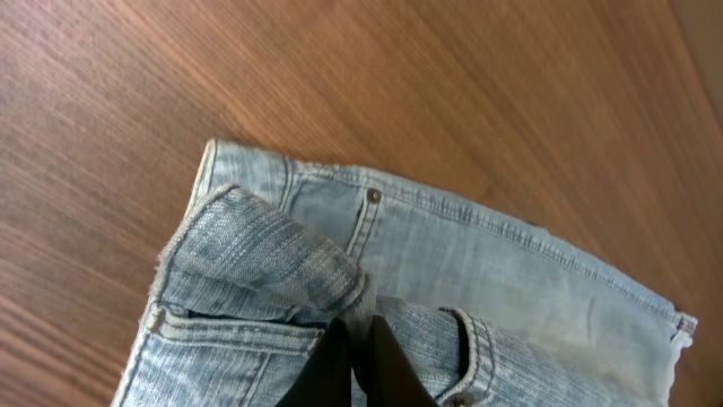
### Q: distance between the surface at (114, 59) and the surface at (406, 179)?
Around 0.167 metres.

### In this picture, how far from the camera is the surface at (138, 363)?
Approximately 0.177 metres.

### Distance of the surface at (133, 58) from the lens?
Maybe 0.170 metres.

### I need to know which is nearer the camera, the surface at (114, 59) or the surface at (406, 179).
It looks like the surface at (114, 59) is nearer.

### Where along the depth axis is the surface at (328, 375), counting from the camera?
The surface at (328, 375) sits about 0.064 metres away.

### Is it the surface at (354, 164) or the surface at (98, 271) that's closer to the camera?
The surface at (98, 271) is closer.

